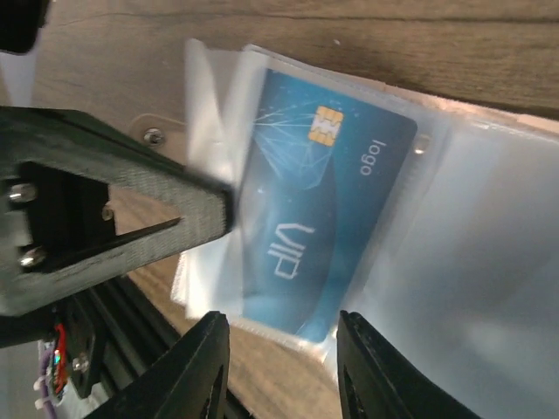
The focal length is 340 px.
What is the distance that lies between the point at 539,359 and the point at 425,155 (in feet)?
0.199

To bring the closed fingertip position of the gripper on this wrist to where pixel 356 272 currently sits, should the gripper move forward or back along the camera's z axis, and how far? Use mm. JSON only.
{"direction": "forward", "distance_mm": 20}

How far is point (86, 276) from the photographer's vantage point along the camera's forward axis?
0.112 meters

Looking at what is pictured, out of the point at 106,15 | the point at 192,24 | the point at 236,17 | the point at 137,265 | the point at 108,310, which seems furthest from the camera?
the point at 106,15

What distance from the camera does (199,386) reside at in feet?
0.236

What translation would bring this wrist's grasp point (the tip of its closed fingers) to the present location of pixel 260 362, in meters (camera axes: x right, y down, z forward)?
(-0.010, 0.037, 0.063)

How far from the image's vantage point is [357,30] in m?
0.128

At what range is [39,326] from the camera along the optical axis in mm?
302

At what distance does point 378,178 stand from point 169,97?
16.3 cm

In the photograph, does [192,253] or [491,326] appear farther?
[192,253]

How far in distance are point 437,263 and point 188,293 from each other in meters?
0.089

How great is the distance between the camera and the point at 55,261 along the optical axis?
11.5 cm

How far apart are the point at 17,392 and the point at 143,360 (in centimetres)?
37.6

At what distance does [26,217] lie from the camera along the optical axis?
10.7 centimetres

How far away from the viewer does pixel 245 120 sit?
0.108m

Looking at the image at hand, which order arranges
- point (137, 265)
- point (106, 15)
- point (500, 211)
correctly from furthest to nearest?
point (106, 15)
point (137, 265)
point (500, 211)

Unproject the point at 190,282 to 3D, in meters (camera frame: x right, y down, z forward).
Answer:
(-0.033, 0.028, 0.130)

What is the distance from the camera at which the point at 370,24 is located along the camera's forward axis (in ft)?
0.410

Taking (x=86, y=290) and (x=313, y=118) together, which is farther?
(x=86, y=290)

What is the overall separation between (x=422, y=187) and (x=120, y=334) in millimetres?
243

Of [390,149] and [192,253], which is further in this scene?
[192,253]

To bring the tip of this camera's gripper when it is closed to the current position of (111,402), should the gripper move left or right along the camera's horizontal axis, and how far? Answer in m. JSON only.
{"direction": "left", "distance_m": 0.028}

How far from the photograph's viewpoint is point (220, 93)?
111 mm

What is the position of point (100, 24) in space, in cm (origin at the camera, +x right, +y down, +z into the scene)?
(-16.0, -16.6, 30.3)

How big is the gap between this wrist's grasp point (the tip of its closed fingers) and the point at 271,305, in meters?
0.029

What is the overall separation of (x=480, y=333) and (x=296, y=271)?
57 millimetres

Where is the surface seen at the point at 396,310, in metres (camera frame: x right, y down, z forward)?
(0.038, 0.032, 0.108)
